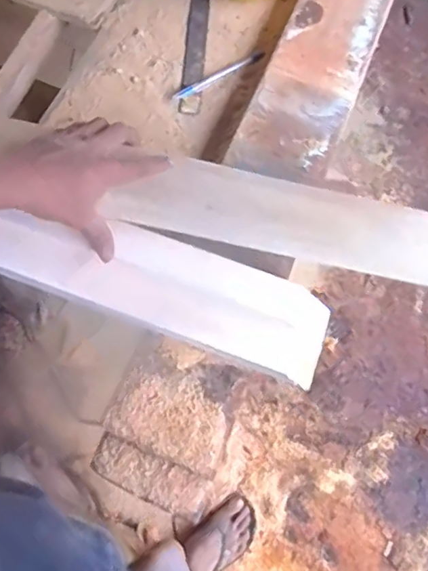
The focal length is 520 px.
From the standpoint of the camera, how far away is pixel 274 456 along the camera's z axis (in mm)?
1337

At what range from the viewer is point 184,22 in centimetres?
69.8

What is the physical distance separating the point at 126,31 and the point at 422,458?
3.989ft

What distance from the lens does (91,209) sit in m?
0.483

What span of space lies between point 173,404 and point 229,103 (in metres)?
0.386

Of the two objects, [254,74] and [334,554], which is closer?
[254,74]

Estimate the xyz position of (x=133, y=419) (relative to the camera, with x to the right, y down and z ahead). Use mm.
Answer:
(-79, 129, 528)

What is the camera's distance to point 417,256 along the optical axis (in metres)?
0.543

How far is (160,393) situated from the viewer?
0.534 metres

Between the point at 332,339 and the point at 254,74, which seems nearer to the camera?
the point at 254,74

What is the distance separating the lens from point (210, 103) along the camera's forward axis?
670 millimetres

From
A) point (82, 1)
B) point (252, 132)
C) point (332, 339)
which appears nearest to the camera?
point (252, 132)

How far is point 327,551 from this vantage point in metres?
1.282

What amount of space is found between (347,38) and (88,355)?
0.988 m

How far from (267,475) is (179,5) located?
106.4 centimetres

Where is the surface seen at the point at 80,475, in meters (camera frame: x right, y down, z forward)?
(-0.308, 0.428, 1.240)

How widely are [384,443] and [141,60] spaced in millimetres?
1115

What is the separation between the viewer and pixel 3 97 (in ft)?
2.172

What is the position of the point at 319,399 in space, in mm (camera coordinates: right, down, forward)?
(269, 287, 1394)

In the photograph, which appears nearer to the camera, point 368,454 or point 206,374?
point 206,374

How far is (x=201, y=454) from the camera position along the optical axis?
52.9cm

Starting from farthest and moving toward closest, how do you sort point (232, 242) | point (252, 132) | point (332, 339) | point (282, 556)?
point (332, 339)
point (282, 556)
point (252, 132)
point (232, 242)

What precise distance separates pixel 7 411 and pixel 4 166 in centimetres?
105.4
